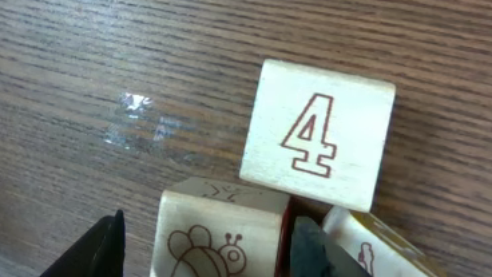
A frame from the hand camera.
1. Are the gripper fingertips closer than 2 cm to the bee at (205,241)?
Yes
